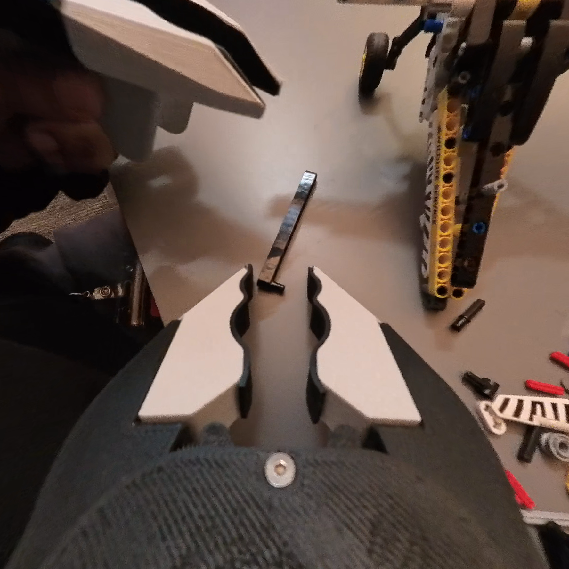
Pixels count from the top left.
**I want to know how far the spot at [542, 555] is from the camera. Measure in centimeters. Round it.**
~11 cm

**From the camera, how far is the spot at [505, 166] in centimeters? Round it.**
~13 cm

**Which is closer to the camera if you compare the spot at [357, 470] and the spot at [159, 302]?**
The spot at [357, 470]

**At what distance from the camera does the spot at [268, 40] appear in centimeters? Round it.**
~23 cm

